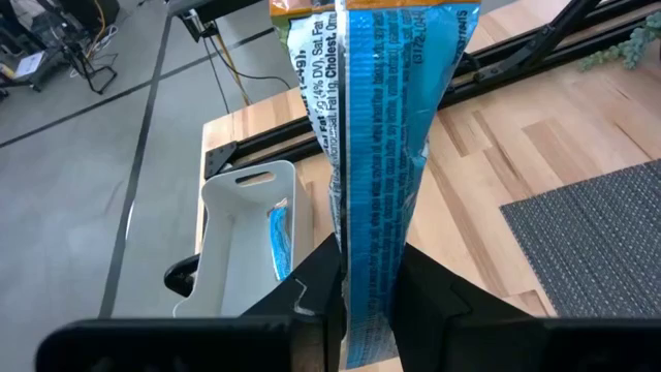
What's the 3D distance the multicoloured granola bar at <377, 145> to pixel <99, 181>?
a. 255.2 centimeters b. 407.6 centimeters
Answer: a.
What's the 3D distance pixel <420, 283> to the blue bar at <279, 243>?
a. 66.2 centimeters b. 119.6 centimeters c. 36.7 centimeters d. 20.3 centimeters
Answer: c.
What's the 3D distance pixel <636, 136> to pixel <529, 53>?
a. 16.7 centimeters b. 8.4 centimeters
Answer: a.
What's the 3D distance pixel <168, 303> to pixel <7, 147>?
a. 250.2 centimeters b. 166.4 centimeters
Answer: a.
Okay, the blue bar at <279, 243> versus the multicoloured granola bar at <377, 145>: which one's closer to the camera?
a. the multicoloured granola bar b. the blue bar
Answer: a.
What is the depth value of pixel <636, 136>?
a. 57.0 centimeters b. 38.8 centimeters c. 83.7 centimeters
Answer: b.
